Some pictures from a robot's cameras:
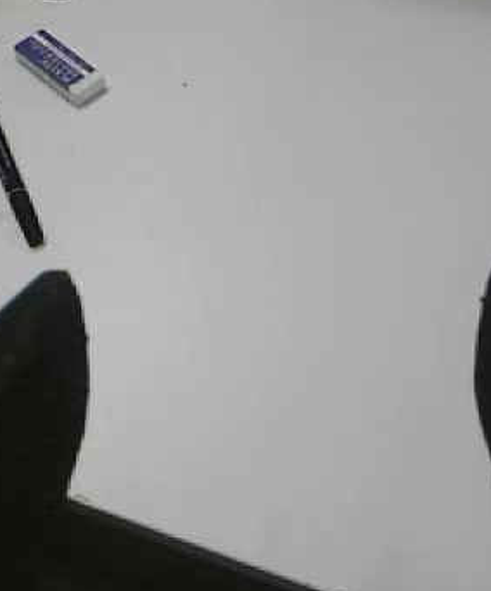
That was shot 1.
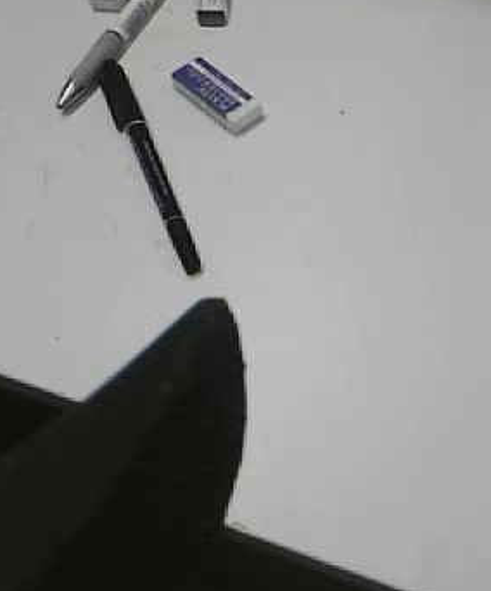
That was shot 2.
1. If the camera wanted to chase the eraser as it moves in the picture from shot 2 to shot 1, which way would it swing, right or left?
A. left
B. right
A
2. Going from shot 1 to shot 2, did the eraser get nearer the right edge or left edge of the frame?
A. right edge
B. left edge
A
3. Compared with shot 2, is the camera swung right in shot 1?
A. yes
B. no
A
